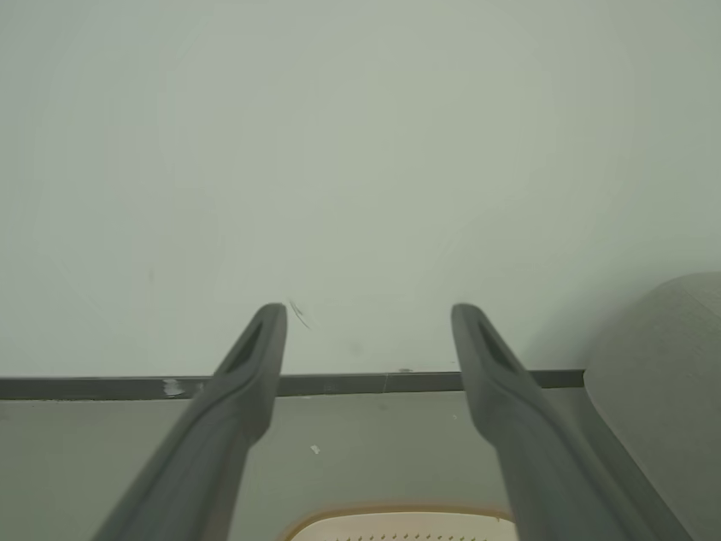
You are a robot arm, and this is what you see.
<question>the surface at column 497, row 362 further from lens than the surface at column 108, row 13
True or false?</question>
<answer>False</answer>
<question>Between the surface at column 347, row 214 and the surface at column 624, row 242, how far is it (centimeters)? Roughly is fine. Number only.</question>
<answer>44</answer>
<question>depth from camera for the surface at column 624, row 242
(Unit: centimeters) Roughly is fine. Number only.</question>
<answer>63</answer>
